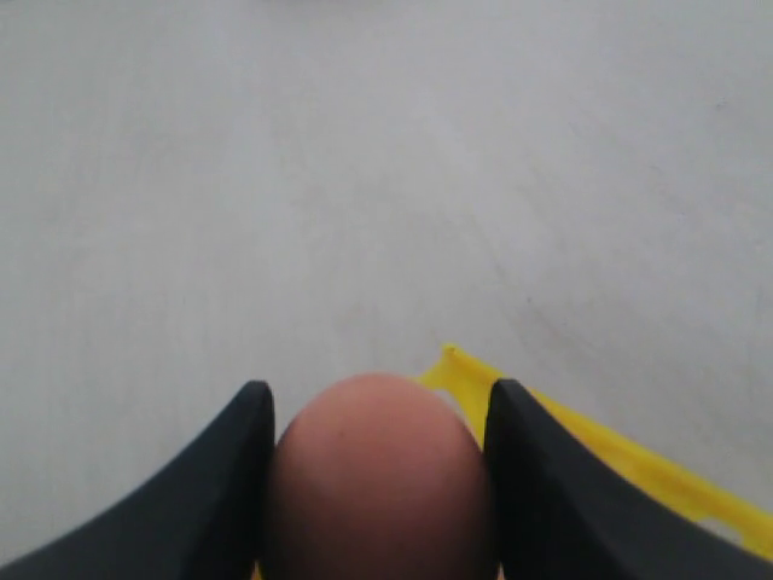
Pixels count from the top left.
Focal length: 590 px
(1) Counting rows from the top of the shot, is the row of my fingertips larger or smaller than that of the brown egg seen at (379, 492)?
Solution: smaller
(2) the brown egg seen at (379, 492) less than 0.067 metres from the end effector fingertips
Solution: yes
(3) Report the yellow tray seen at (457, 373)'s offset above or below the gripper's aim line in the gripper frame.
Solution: down 29 millimetres
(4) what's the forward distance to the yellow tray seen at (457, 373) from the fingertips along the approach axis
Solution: 68 millimetres
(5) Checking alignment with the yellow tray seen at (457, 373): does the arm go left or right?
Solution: right
